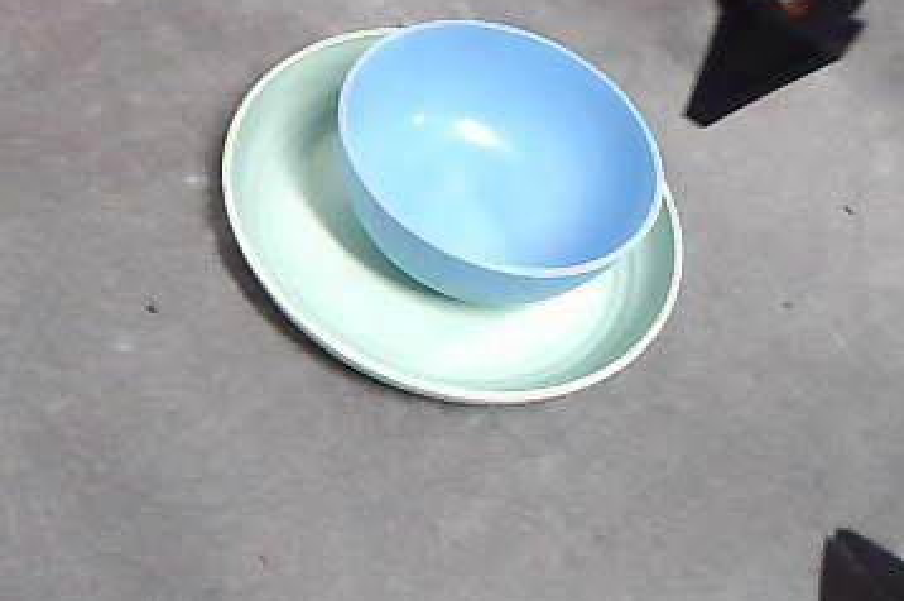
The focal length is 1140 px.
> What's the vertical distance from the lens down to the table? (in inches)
About 14.9 in
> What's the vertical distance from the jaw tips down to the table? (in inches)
About 10.4 in
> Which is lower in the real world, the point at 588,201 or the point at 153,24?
The point at 153,24
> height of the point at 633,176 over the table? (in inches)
About 1.9 in
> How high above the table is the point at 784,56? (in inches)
About 4.1 in
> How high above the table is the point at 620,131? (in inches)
About 2.0 in
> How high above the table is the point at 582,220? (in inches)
About 1.0 in
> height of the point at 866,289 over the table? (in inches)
About 0.0 in
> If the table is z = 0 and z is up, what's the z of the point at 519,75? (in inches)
About 1.7 in
